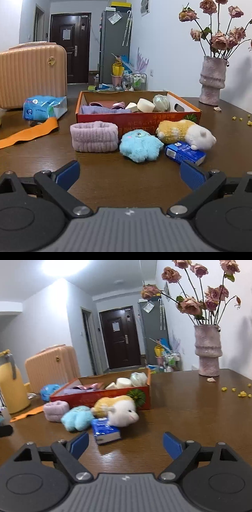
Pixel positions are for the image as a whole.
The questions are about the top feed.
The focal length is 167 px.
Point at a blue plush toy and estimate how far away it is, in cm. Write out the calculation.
Pixel: (140, 146)
Endpoints: (122, 137), (158, 156)
Apparent span = √((158 − 122)² + (156 − 137)²) = 41 px
Real span ≈ 8.4 cm
Distance = focal length × real span ÷ apparent span = 167 × 8.4 ÷ 41 = 34.2 cm
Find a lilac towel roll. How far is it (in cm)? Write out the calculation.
Pixel: (95, 137)
Endpoints: (72, 139), (117, 135)
Apparent span = √((117 − 72)² + (139 − 135)²) = 45 px
Real span ≈ 9.5 cm
Distance = focal length × real span ÷ apparent span = 167 × 9.5 ÷ 45 = 35.3 cm
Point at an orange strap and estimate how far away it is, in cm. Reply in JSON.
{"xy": [20, 136], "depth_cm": 36.9}
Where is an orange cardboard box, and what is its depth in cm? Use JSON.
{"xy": [138, 118], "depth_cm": 38.8}
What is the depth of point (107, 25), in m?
2.711
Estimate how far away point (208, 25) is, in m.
0.953
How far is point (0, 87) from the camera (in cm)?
48.0
